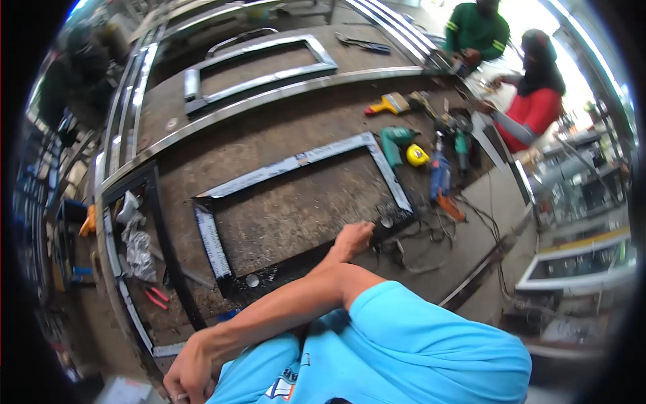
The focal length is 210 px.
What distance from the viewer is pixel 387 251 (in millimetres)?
1432

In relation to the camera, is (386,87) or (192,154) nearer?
(192,154)

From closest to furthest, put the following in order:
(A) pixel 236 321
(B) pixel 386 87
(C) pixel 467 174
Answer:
(A) pixel 236 321
(C) pixel 467 174
(B) pixel 386 87

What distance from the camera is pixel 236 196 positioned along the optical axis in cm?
61.5

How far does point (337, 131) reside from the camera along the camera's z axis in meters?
0.73

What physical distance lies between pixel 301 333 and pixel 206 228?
0.45 m

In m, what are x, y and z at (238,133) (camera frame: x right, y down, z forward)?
(-0.333, -0.237, 0.674)

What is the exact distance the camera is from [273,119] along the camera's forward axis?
704 mm

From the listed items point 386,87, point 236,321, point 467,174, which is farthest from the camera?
point 386,87

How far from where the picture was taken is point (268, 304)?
0.768 ft

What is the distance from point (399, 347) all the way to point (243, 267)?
1.706ft

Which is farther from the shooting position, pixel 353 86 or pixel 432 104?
pixel 432 104

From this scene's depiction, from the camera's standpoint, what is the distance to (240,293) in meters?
0.53

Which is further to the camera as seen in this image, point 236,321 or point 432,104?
point 432,104

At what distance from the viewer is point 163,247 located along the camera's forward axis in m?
0.50

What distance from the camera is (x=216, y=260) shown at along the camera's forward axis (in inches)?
20.96

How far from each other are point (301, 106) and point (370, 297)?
27.60 inches

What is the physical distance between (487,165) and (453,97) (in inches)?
16.84

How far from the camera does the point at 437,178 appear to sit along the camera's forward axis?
689 mm

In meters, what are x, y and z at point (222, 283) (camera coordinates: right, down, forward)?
(-0.322, 0.253, 0.523)

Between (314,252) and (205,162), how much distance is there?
495mm

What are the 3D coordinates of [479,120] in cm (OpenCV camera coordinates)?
(86.9, -45.7, 90.3)

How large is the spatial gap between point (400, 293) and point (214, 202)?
59.3 centimetres
